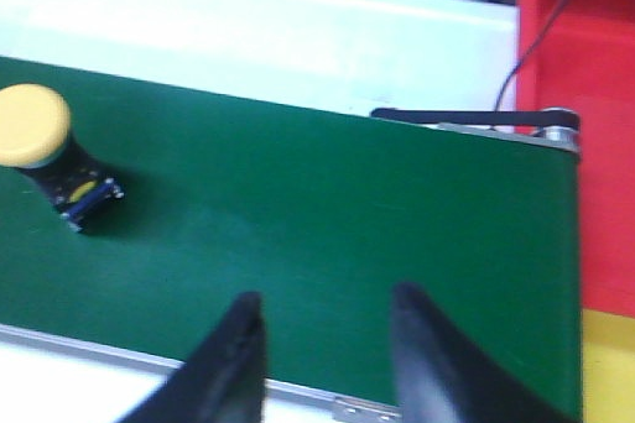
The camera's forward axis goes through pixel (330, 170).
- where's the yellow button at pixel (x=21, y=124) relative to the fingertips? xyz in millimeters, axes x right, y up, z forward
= -125, 50, 130
